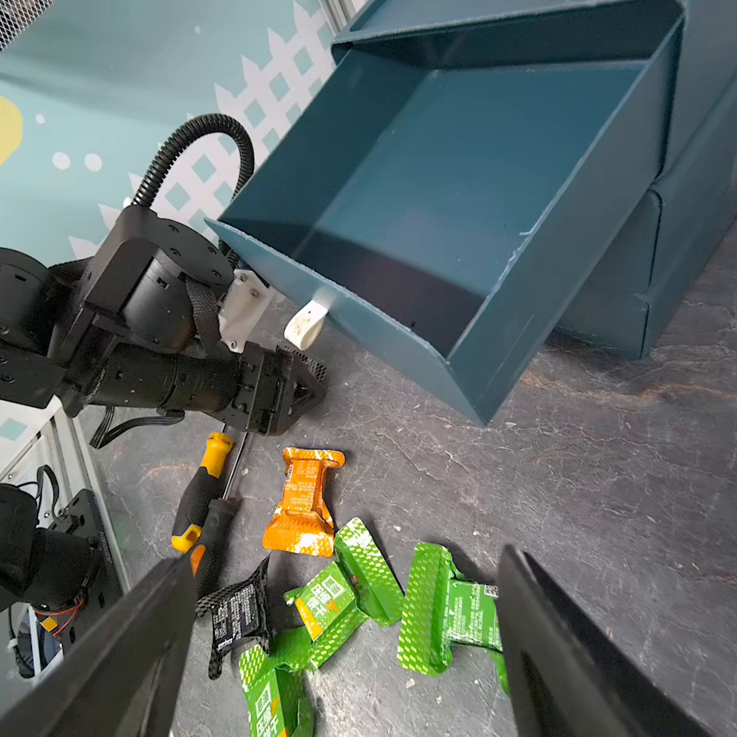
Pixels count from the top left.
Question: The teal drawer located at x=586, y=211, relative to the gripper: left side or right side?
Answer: right

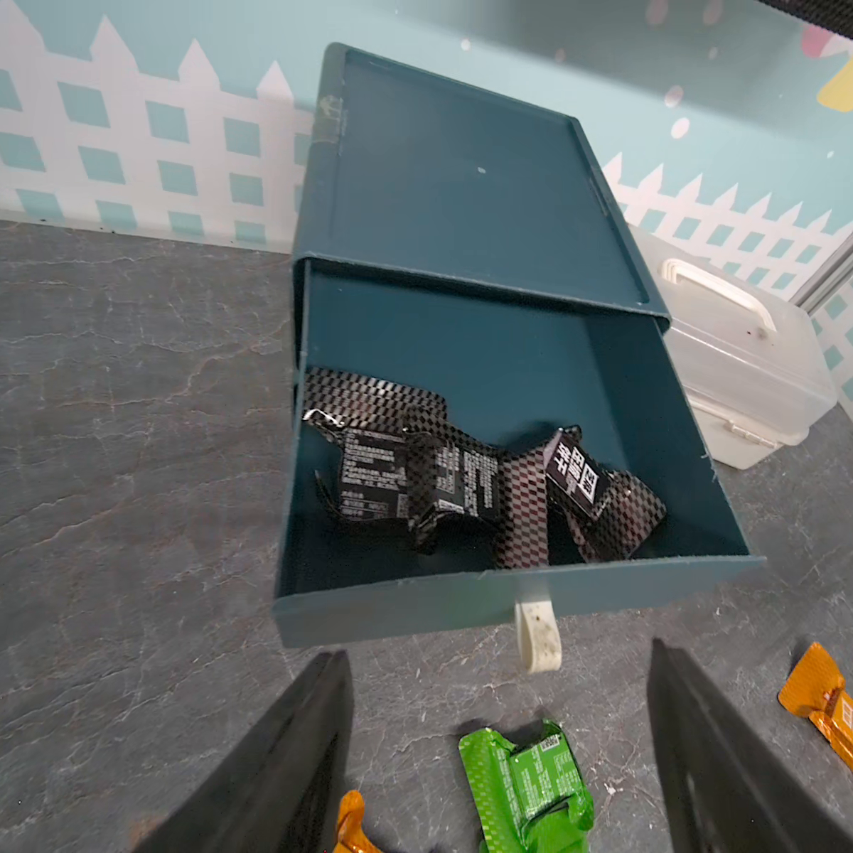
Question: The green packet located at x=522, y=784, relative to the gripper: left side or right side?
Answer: right

